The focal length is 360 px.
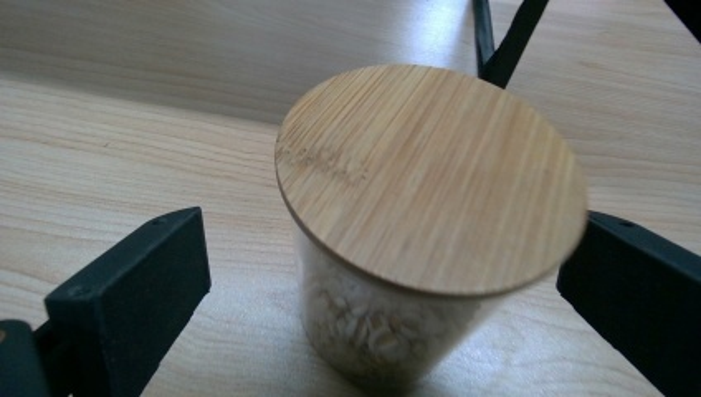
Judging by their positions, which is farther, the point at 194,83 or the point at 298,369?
the point at 194,83

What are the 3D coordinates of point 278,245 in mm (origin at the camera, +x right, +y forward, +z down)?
(-33, 168, 22)

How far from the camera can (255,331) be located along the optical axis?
0.470 ft

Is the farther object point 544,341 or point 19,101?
point 19,101

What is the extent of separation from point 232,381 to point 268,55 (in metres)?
0.220

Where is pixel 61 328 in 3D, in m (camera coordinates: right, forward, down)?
(-0.044, 0.055, 0.020)

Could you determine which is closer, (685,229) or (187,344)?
(187,344)

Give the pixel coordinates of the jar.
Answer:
(389,330)

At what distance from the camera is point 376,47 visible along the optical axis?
0.284m

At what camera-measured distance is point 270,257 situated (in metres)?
0.164

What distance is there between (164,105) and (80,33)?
0.115 metres

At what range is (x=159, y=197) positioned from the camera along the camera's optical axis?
0.178 meters

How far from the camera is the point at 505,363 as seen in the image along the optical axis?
143mm

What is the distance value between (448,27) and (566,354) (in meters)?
0.271

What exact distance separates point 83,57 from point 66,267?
0.171 m

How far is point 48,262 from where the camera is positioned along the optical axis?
153 millimetres

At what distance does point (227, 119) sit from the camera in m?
0.218

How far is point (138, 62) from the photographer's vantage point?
24.9cm
